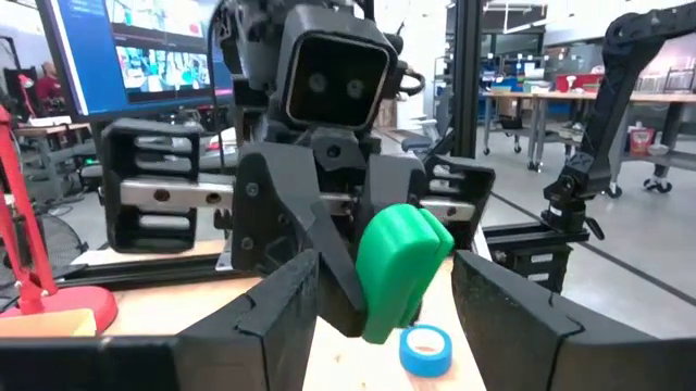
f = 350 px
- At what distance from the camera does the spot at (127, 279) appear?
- 58.3 centimeters
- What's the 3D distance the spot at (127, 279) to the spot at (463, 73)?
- 65.1 centimeters
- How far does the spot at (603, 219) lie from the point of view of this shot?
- 295.8 centimeters
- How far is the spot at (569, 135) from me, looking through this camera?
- 401.7 centimeters
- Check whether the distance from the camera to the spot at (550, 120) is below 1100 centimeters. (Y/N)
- Y
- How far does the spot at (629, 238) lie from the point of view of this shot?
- 259.5 centimeters
